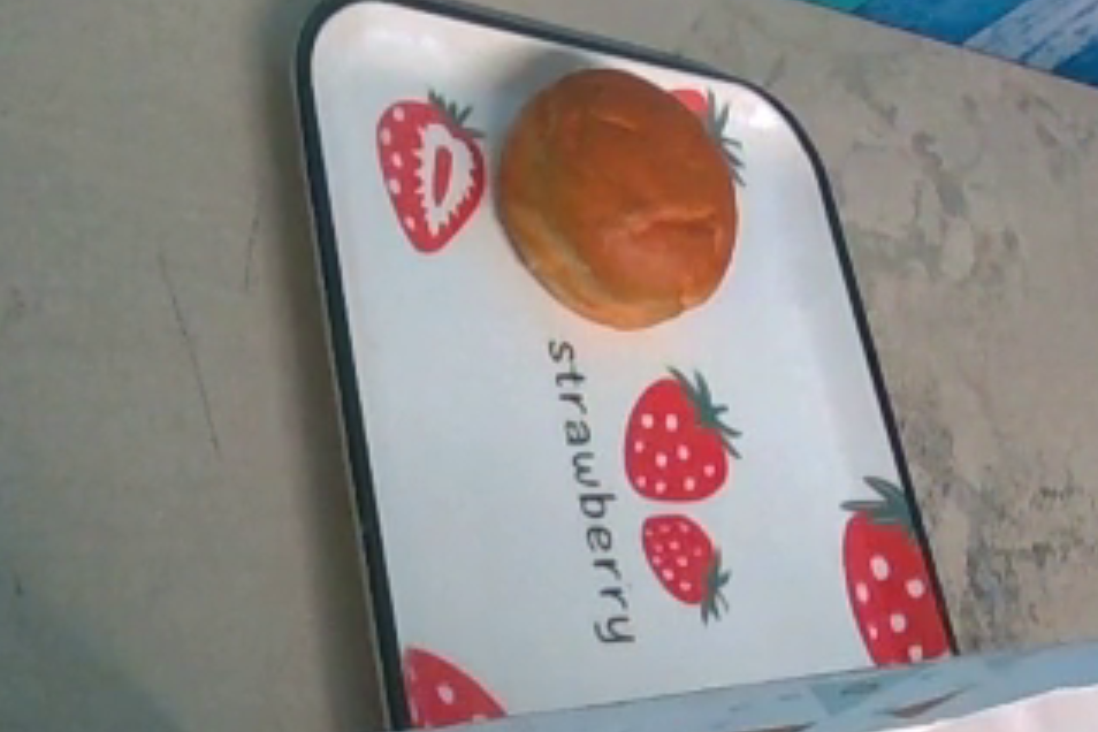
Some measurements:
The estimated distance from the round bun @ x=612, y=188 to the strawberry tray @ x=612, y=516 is 113 millimetres.
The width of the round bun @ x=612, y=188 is 89 millimetres.
